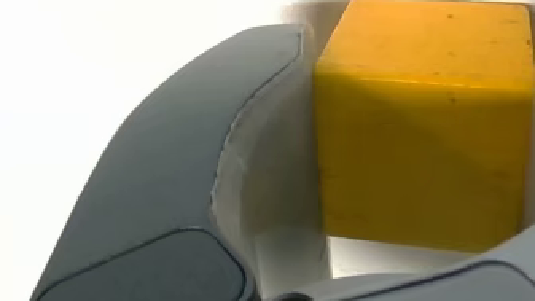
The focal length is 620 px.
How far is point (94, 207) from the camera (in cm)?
7.9
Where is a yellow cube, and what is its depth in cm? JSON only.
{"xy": [422, 80], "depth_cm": 10.7}
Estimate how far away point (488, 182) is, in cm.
11.2
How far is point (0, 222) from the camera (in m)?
0.228
